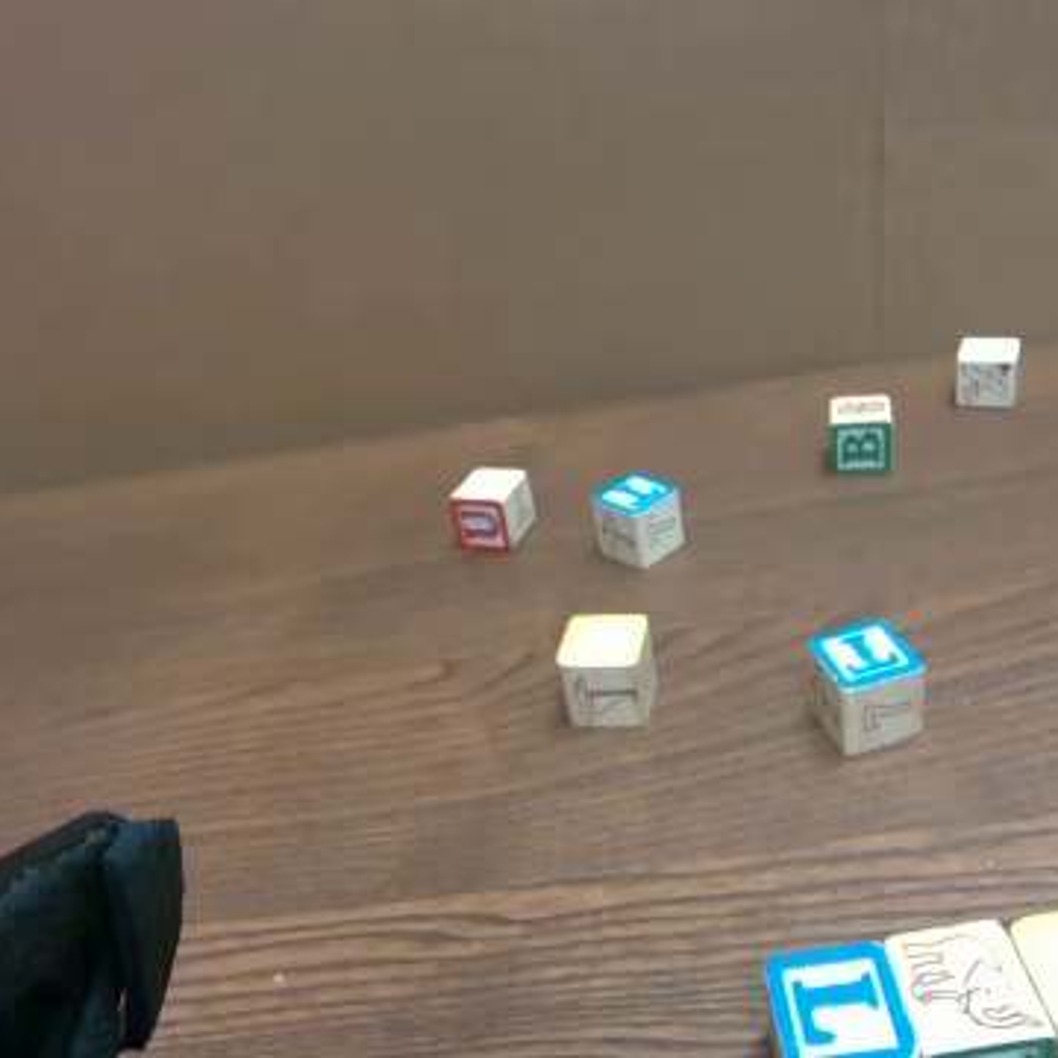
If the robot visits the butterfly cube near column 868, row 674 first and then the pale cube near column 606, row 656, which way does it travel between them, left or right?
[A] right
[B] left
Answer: B
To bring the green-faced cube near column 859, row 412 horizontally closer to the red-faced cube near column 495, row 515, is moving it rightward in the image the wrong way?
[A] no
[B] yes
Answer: B
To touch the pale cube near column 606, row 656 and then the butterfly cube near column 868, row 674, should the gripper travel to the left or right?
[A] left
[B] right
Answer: B
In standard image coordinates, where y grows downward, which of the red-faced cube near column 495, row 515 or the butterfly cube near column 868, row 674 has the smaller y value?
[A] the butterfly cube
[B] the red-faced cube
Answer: B
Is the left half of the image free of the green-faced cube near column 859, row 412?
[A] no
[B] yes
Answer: B
